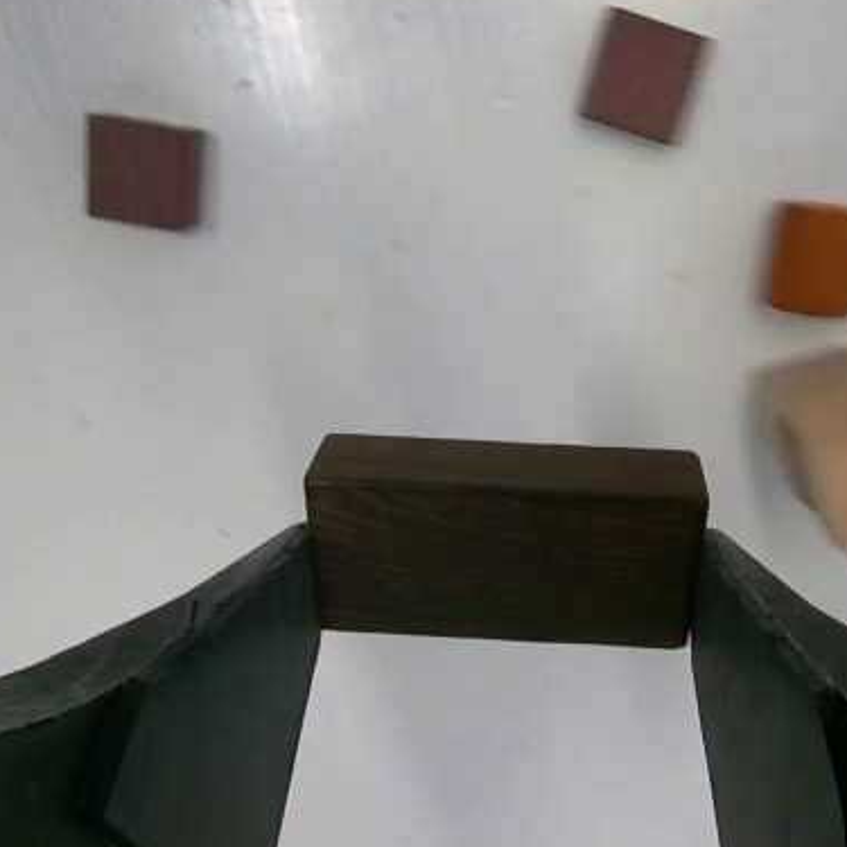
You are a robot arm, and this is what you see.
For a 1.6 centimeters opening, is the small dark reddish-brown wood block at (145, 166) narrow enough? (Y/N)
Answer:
N
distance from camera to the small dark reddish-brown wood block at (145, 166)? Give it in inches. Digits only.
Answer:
10.3
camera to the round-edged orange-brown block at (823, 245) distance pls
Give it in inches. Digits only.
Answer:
9.8
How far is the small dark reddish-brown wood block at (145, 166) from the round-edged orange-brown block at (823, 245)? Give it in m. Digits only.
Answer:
0.200
